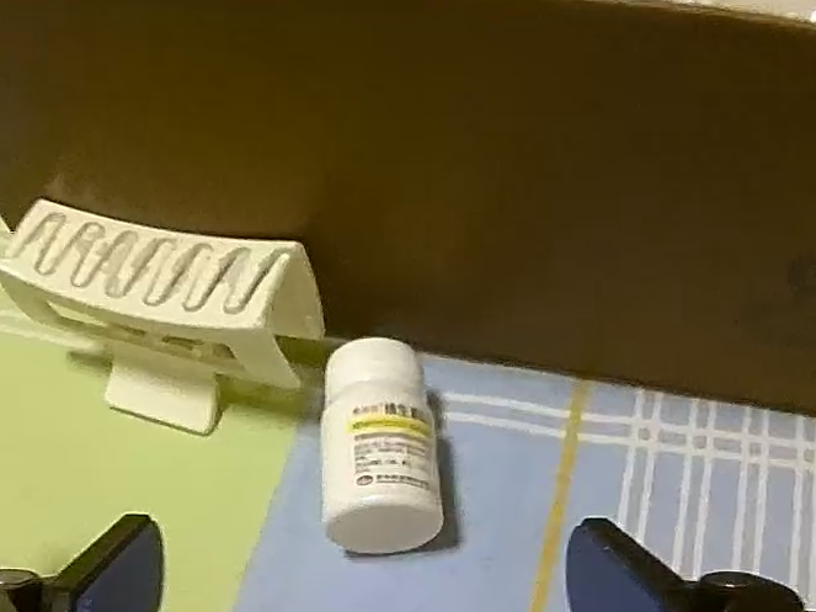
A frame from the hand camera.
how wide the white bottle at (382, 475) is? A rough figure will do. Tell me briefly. About 3 cm across.
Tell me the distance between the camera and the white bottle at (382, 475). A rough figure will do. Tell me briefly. Roughly 20 cm from the viewpoint.
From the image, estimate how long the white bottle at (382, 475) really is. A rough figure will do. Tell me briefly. 5 cm.
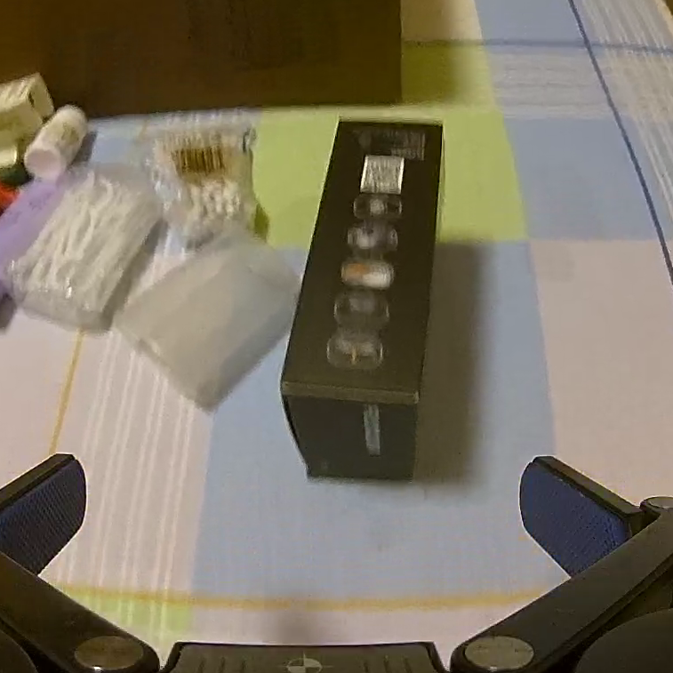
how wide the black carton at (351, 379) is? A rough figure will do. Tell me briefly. About 4 cm across.
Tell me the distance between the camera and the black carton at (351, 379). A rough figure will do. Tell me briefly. Roughly 20 cm from the viewpoint.
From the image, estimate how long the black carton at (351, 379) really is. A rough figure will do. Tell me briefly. 14 cm.
